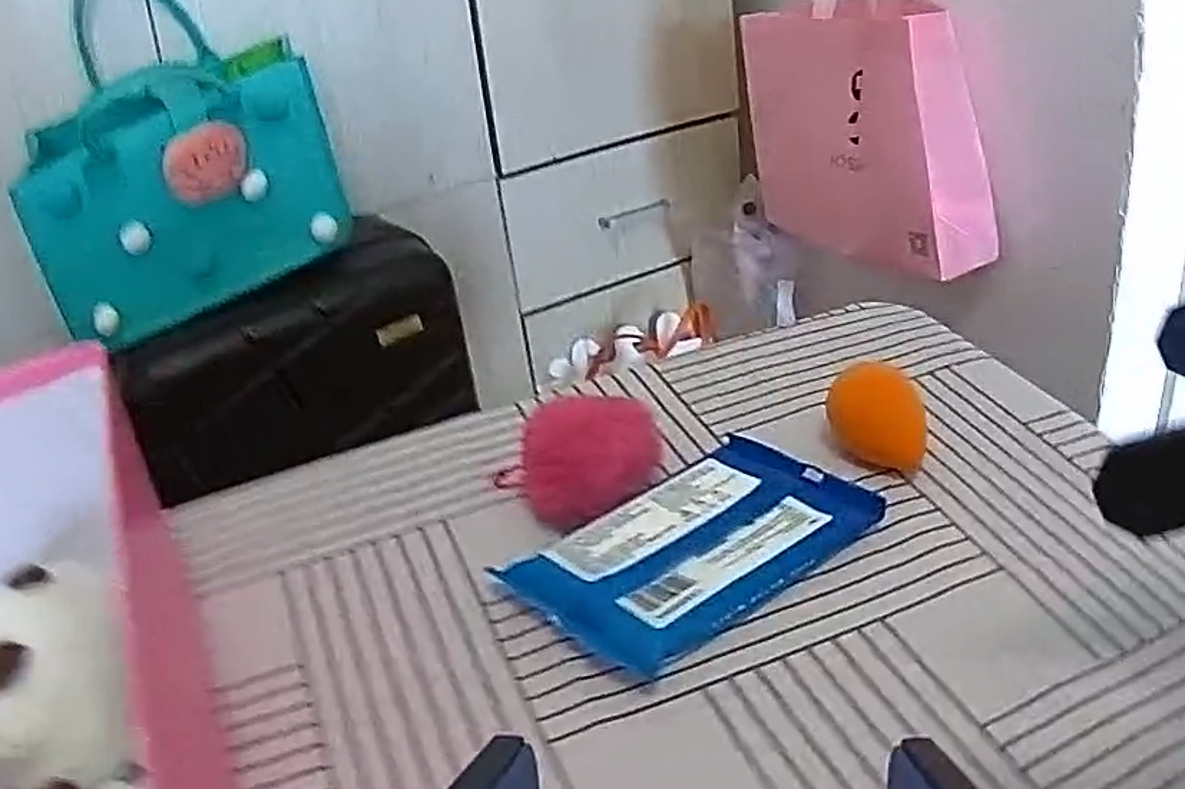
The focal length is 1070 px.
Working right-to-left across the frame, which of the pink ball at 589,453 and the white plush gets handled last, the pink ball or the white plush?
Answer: The white plush.
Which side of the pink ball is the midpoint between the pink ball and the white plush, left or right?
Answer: Left.
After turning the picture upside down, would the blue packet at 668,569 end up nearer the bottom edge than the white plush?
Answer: Yes.
